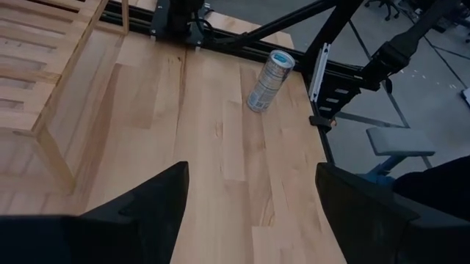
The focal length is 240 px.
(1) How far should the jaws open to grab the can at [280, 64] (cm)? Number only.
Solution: 4.9
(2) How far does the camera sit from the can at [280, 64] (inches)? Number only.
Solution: 17.6
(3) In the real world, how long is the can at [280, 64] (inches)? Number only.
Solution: 5.5
